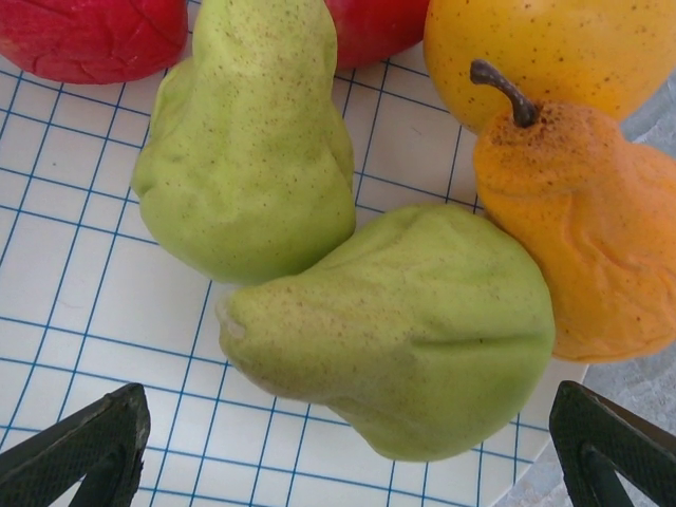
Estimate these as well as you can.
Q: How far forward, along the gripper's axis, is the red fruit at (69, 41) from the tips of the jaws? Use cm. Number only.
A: 5.3
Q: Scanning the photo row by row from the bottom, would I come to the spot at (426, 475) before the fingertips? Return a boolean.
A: true
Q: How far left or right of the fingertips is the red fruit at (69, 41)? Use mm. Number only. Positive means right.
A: -76
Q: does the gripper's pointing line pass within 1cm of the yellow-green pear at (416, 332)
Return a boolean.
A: false
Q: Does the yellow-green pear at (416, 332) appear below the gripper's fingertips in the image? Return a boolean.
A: false
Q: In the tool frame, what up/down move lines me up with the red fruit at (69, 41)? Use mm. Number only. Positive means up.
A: 76
